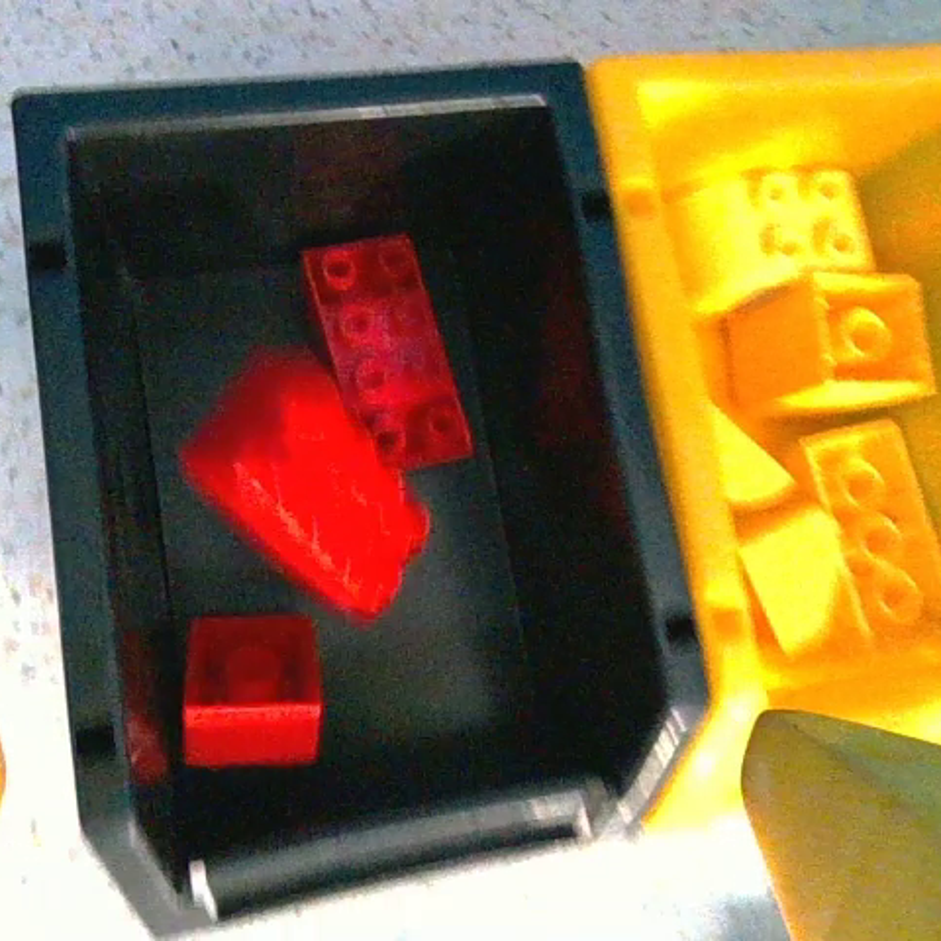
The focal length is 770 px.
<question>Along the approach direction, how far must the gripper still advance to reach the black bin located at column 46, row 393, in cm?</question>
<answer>About 6.3 cm.</answer>
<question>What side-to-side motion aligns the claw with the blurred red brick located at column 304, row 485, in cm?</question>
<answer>Left: 1.5 cm.</answer>
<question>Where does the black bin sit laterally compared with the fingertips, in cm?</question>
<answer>Left: 6.0 cm.</answer>
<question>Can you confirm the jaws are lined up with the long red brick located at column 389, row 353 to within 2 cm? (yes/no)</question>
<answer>Yes.</answer>
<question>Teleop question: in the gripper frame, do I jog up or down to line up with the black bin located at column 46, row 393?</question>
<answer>Up.</answer>
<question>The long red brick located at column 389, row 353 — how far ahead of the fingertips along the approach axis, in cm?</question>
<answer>About 13.0 cm.</answer>
